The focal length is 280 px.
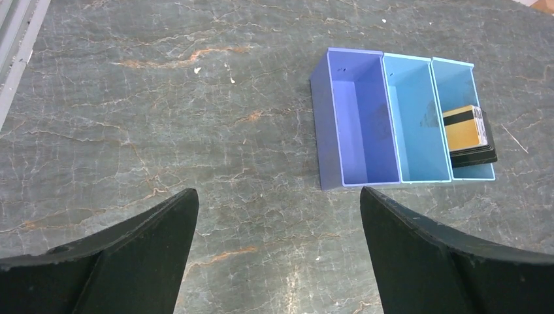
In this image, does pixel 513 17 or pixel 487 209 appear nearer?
pixel 487 209

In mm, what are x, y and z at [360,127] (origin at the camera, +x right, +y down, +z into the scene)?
(114, -43, 407)

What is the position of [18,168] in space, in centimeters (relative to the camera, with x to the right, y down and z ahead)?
(-27.7, 1.1, 29.5)

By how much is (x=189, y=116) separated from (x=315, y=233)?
0.716ft

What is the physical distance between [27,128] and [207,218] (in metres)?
0.218

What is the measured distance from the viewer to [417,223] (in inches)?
3.73

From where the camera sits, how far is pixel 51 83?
0.322m

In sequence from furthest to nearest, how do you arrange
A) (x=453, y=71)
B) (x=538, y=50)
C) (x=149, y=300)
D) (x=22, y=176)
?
(x=538, y=50) → (x=453, y=71) → (x=22, y=176) → (x=149, y=300)

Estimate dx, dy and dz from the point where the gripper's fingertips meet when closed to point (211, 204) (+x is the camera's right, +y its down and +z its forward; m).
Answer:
(-0.081, 0.037, 0.188)

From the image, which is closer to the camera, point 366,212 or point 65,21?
point 366,212

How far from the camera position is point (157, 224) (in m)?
0.100

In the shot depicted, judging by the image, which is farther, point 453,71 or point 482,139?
point 453,71

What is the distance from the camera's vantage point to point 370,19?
0.468m

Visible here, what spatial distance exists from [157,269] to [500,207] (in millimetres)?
530

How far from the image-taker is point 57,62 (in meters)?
0.328

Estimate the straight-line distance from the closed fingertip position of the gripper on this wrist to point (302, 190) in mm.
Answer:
224

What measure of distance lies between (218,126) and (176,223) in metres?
0.254

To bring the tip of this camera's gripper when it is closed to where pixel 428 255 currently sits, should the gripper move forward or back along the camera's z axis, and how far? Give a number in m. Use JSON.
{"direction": "back", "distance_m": 0.068}

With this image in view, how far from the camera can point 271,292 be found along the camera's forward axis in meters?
0.332

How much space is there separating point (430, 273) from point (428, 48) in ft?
1.679

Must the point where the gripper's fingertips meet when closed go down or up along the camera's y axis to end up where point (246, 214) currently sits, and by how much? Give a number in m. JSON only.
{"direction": "down", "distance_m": 0.051}

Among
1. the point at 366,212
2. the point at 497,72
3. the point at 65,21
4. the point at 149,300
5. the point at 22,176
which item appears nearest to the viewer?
the point at 149,300

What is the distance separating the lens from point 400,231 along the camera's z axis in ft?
0.326

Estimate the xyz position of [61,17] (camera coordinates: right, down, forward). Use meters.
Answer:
(-0.268, -0.171, 0.341)

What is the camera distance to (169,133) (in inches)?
13.51

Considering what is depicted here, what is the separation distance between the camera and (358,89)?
1.353 ft

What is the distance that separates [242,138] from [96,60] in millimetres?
200
